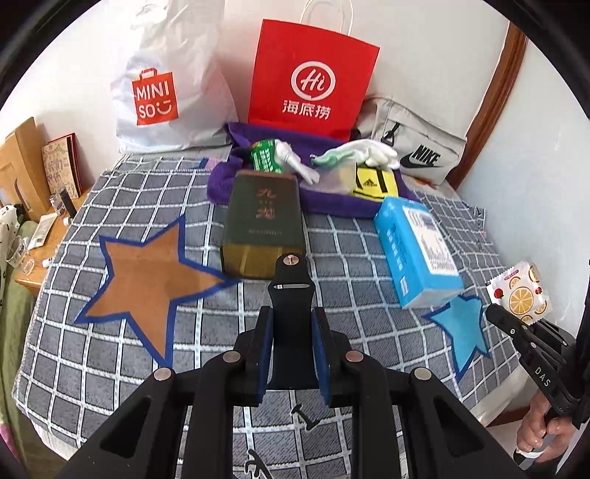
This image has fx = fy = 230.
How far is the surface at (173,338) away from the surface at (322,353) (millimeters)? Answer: About 167 millimeters apart.
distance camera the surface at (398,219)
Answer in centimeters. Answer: Close to 28.1 centimeters.
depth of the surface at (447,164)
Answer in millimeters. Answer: It's 475 millimeters away.
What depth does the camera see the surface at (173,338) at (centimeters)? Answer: Roughly 18.7 centimeters.
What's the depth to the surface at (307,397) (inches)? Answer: It's about 7.2 inches away.
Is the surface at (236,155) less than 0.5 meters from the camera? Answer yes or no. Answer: yes
